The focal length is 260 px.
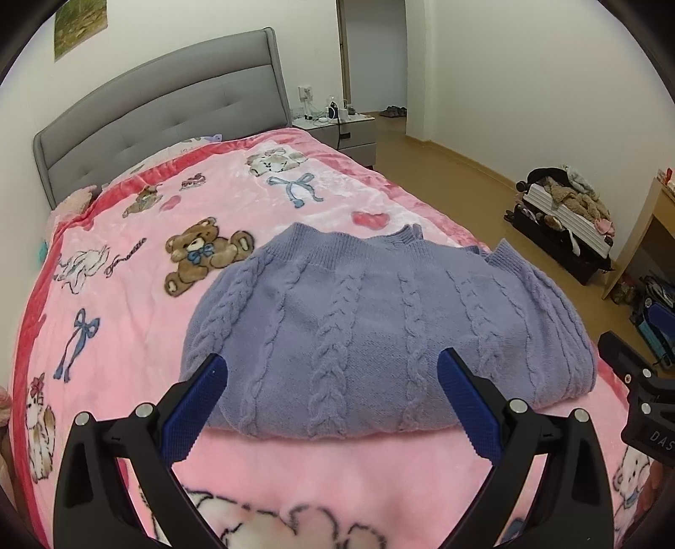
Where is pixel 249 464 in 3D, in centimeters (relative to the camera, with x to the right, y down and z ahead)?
(-9.1, 18.9, 21.5)

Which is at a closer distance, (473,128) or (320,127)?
(320,127)

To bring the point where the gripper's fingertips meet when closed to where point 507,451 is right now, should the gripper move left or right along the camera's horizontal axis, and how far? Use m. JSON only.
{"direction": "right", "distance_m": 0.044}

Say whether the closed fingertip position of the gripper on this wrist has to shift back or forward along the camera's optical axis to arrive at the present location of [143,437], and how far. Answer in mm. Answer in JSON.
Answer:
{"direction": "back", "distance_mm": 83}

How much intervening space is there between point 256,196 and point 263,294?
35.8cm

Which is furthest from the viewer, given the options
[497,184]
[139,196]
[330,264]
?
[497,184]

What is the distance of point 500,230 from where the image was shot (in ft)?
3.982

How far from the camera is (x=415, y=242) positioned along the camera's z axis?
353mm

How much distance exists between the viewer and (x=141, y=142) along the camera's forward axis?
0.888 m

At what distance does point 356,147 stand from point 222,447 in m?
1.550

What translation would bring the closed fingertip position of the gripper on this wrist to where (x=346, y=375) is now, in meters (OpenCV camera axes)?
(0.011, 0.047, 0.093)

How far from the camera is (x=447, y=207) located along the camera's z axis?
1.378 metres

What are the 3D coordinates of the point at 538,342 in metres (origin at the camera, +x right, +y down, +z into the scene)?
(0.237, 0.068, 0.232)

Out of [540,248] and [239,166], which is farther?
[540,248]

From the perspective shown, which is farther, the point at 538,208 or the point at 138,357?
the point at 538,208

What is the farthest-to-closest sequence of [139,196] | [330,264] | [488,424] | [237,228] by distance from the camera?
[139,196] > [237,228] > [330,264] > [488,424]

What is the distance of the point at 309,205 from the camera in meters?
0.535

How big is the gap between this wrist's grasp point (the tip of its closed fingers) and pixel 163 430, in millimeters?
91

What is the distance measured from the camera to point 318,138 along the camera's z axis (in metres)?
1.242

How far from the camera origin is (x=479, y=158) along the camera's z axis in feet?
5.545

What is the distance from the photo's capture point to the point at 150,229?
54.7 cm

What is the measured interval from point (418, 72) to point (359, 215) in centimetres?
212.6

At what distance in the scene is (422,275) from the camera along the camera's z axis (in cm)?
29.9

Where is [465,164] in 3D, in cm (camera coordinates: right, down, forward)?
(107.2, -99.5, 179.9)

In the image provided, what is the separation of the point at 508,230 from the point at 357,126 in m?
1.048

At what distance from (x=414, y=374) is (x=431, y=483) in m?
0.119

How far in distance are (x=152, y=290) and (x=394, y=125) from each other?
10.078 ft
